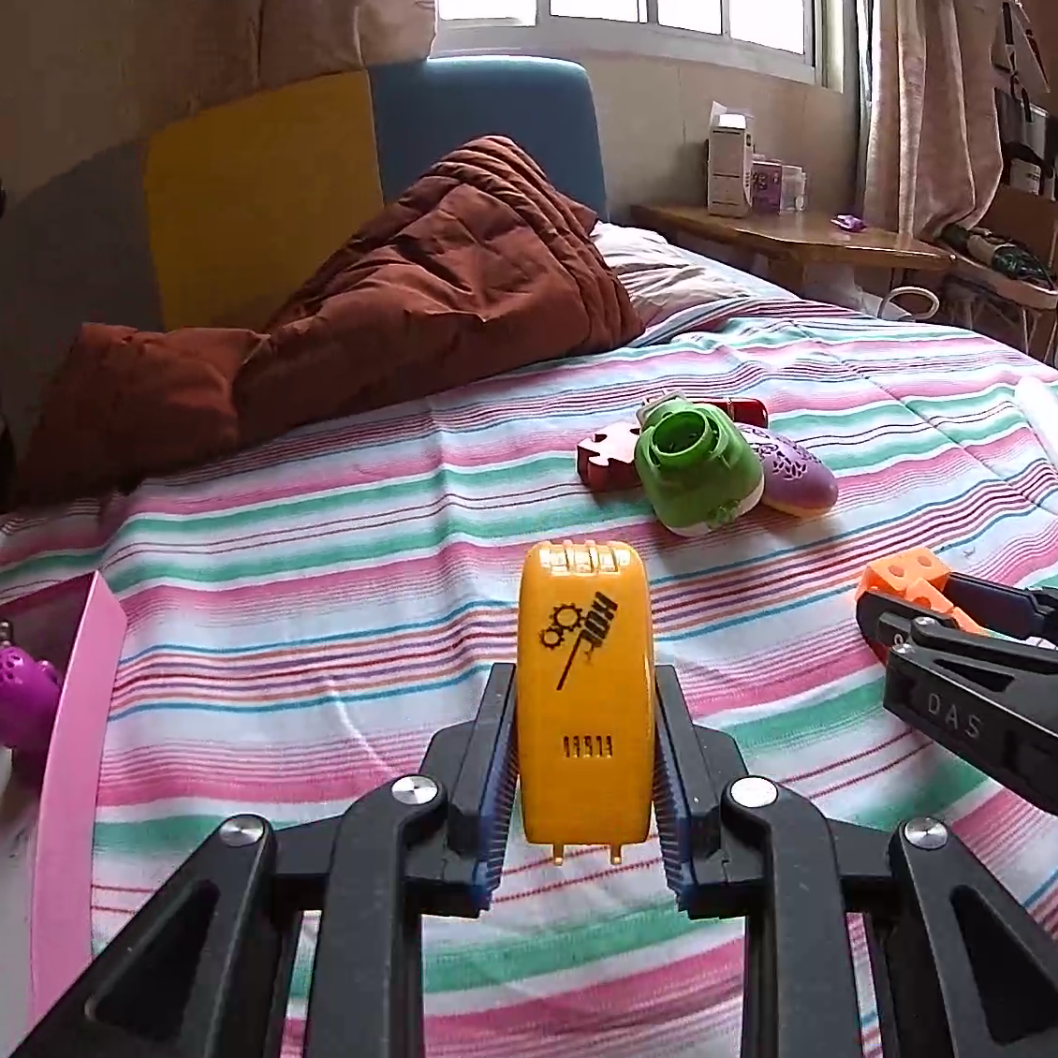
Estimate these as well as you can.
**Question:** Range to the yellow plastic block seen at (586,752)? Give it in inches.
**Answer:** The camera is 3.7 in from the yellow plastic block seen at (586,752).

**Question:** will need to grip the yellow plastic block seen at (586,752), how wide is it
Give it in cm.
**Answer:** My estimate is 2.4 cm.

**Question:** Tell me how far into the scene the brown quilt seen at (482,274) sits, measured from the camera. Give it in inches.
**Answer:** Close to 16.4 in.

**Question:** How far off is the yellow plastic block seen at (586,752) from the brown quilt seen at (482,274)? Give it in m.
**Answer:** 0.408 m or so.

